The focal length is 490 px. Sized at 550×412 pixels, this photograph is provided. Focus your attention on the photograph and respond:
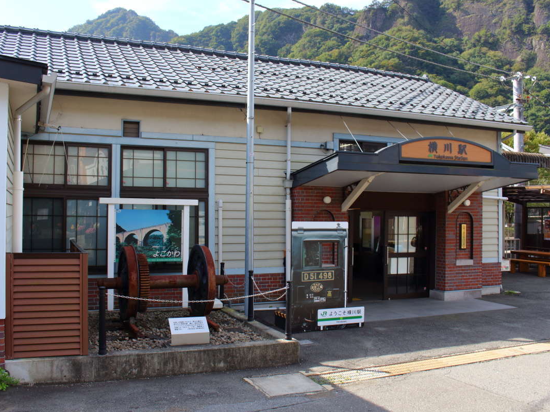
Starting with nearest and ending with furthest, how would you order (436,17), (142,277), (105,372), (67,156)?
(105,372), (142,277), (67,156), (436,17)

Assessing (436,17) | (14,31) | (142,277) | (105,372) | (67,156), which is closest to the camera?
(105,372)

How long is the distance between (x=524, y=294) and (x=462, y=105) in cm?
518

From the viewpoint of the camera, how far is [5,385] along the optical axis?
17.9ft

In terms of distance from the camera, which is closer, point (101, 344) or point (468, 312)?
point (101, 344)

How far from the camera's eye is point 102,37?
12.3 metres

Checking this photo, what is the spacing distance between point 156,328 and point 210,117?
4.33 meters

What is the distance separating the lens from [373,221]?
12.0m

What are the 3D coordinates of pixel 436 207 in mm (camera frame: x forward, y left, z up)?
(11745, -3888, -31)

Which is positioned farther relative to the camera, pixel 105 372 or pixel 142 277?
pixel 142 277

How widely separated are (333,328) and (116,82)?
5890 millimetres

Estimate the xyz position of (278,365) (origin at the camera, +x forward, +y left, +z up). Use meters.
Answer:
(6.68, -0.05, -2.18)

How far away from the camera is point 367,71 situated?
1477cm

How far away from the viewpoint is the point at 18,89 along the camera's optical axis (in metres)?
5.75

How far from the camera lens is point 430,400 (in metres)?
5.55

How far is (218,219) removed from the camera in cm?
973

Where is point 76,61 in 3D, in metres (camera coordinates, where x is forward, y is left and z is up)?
(9.96, 4.06, 2.96)

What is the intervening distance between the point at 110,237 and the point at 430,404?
580 centimetres

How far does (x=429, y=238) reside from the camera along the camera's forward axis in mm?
11979

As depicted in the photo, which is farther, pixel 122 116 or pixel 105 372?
pixel 122 116

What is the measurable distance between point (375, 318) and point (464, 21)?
53.6 m

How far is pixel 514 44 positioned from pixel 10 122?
56.1 meters

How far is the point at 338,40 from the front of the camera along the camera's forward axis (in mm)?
33230
